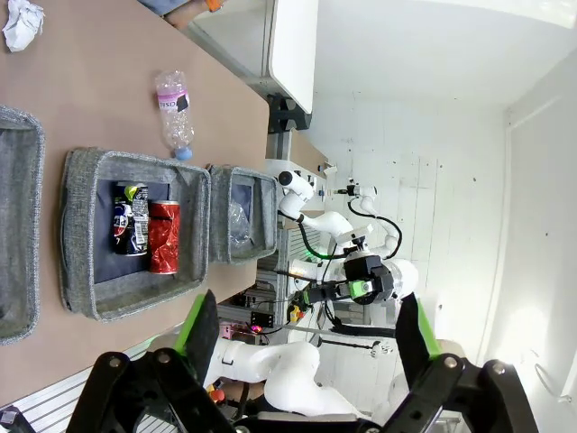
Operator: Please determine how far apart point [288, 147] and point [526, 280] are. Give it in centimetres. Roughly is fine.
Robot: 252
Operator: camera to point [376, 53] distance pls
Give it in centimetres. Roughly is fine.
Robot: 255
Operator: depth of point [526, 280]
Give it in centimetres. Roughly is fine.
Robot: 250
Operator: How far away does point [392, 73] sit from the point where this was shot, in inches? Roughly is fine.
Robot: 113
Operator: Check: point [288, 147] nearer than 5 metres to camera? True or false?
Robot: true
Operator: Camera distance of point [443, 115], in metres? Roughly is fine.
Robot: 3.29
